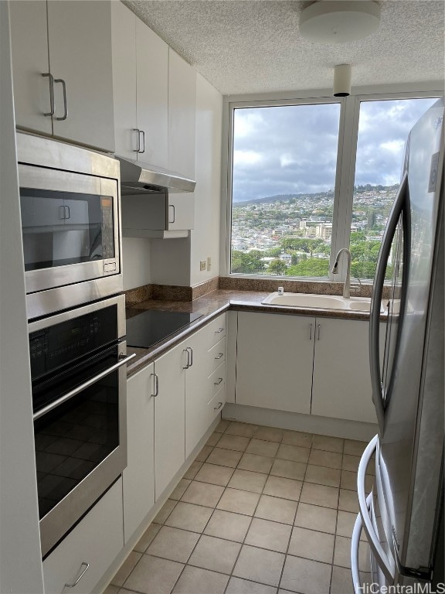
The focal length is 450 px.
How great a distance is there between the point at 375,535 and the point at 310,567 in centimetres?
105

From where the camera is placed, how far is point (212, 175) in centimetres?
349

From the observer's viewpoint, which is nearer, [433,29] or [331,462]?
[433,29]

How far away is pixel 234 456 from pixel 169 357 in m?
1.02

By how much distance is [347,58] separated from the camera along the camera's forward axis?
104 inches

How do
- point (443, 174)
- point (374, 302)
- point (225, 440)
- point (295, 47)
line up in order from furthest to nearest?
point (225, 440)
point (295, 47)
point (374, 302)
point (443, 174)

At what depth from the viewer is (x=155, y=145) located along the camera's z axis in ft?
7.89

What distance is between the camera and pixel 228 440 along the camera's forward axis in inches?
119

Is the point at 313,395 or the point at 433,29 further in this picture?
the point at 313,395

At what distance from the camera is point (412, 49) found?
2479 mm

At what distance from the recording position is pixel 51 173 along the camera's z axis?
4.01 ft

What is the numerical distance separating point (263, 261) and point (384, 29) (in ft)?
6.18

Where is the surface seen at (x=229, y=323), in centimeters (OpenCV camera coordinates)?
(5, 19, 315)

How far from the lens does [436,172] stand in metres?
0.79

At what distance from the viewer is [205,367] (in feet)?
8.98

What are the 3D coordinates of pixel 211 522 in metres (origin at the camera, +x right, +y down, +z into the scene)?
(-0.06, 1.11, 2.20)

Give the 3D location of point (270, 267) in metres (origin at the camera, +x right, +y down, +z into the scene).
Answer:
(0.39, -0.25, 3.71)

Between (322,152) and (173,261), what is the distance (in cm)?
145

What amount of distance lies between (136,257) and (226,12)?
1563 millimetres

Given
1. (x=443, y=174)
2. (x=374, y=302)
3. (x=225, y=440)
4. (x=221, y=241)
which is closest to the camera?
(x=443, y=174)

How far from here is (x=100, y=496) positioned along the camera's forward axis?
1.62 m

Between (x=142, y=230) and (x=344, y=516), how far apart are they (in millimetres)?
1890

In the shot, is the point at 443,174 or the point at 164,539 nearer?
the point at 443,174
